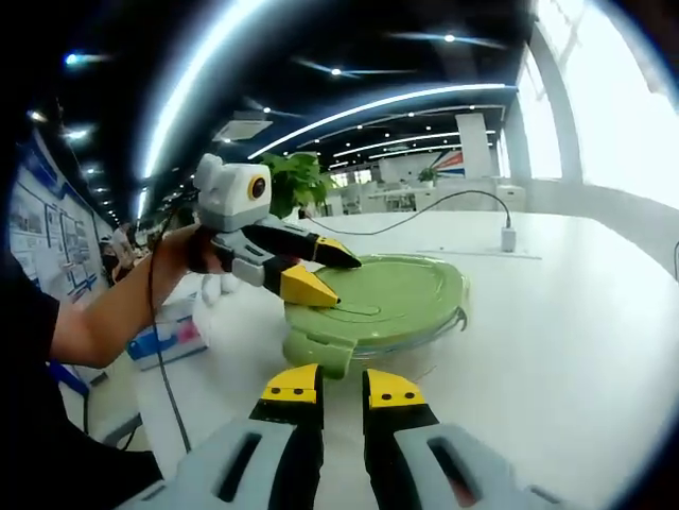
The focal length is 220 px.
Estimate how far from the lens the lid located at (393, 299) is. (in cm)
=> Close to 18cm.
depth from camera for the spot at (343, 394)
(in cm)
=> Roughly 17cm.
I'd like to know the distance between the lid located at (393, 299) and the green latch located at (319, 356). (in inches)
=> About 3in, straight-line.
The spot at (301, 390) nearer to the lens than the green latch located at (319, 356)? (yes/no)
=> Yes.
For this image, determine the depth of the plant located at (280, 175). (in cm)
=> 56cm.
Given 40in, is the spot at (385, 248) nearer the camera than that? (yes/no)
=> Yes.
